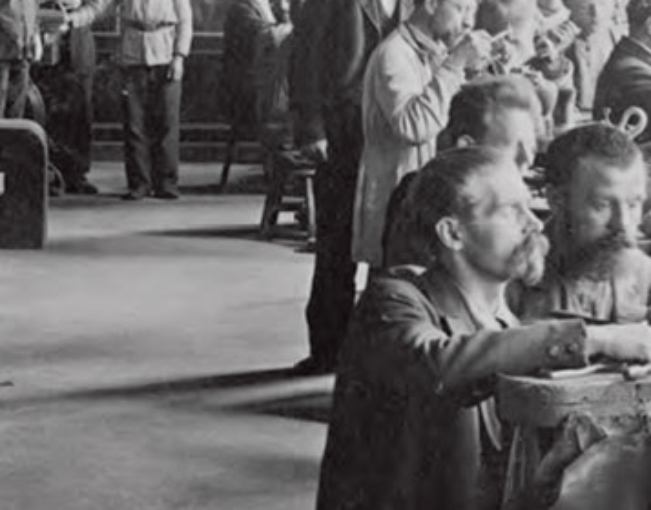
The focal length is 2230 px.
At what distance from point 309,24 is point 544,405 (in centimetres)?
415

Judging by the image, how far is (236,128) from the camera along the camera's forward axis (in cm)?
1316

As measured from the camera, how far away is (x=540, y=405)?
3082mm

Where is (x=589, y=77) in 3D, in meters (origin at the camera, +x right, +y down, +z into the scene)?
(0.99, -0.67, 8.32)

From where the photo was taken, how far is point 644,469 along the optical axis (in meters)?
3.02

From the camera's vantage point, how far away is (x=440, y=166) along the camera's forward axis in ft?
11.5

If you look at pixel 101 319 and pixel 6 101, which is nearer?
pixel 101 319

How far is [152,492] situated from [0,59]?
244 inches

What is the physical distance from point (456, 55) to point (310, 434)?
1.19m

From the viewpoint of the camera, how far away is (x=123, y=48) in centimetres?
1277

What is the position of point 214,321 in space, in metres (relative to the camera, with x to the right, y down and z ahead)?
(-0.42, 0.25, 8.47)

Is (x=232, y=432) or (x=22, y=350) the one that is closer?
(x=232, y=432)

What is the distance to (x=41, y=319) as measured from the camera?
8484 mm

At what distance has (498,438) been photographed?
349cm

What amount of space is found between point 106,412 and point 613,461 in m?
3.86

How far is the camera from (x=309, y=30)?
710 centimetres

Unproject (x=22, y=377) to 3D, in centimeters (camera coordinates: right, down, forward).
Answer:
(-98, 40, 728)

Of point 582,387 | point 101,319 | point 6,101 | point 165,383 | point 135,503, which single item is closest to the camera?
point 582,387

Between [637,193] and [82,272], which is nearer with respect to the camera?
[637,193]

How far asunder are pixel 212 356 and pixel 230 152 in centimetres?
547

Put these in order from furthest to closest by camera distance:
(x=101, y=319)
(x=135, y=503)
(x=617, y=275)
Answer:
1. (x=101, y=319)
2. (x=135, y=503)
3. (x=617, y=275)

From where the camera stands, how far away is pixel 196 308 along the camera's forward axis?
8.78 meters

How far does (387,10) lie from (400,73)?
975 millimetres
